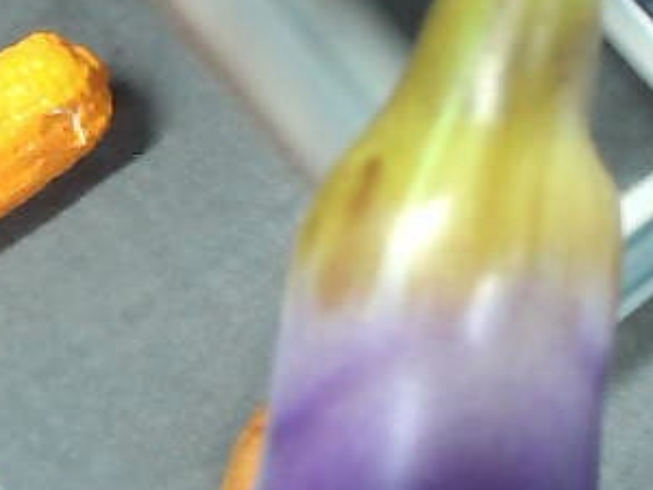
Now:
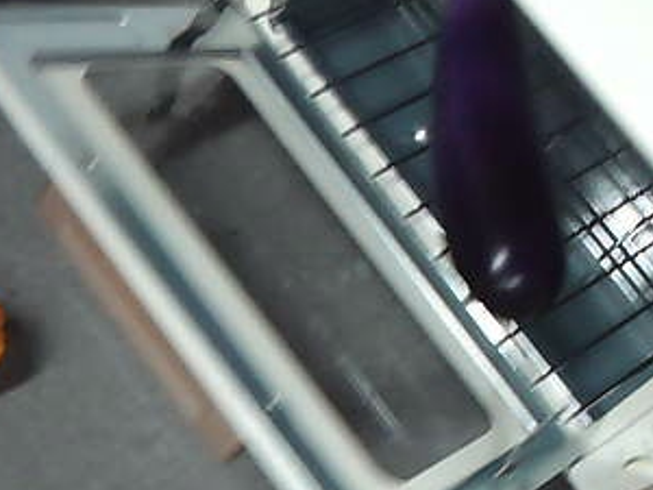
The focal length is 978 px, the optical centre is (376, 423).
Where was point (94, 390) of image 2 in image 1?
[220, 156]
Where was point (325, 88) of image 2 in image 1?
out of view
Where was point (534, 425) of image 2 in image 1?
out of view
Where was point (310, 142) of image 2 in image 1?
out of view
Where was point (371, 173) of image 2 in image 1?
out of view
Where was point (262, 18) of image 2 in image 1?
out of view
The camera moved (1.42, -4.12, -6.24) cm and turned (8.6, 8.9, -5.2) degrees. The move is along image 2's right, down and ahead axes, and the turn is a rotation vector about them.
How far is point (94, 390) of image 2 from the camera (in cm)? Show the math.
In image 1: (220, 156)
Lens distortion: small
Without the rotation = (220, 156) rotated by (-8.6, -8.9, 5.2) degrees = (85, 282)
Shift in y = 282 - 390 = -108 px
Pixels from centre = 282 - 423 = -141 px
Depth = (focal length · move down - pixels from centre · move ahead) / shift = (978 · (-4.12) - (-141) · (-6.24)) / (-108) = (-4029.36 - 879.84) / (-108) = -4909.2 / (-108) = 45.5 cm
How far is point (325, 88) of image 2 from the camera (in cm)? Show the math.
In image 1: out of view, so can't triangulate
Depth ≈ 50.1 cm
